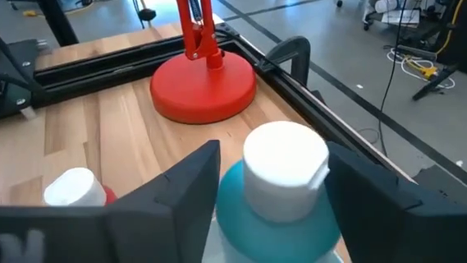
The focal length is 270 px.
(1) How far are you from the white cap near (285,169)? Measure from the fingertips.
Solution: Looks like 29 mm.
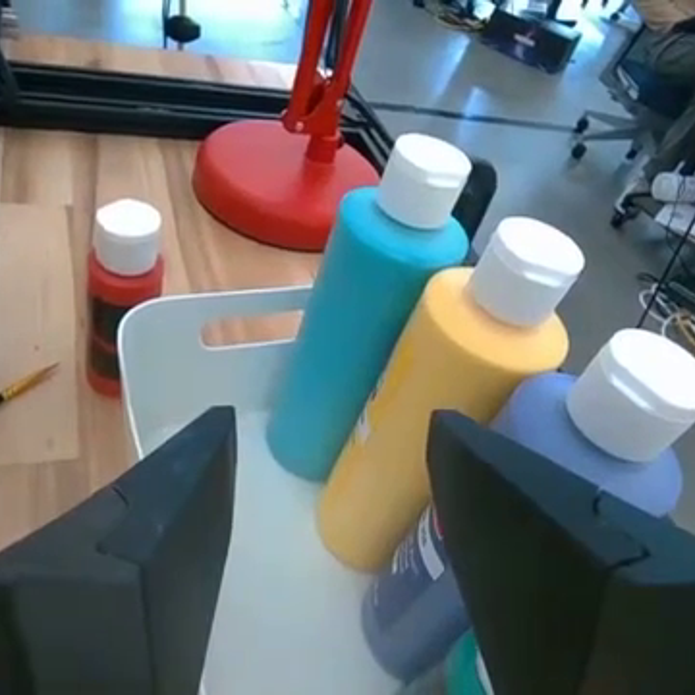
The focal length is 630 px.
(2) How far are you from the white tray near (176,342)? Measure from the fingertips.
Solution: Looks like 174 mm.
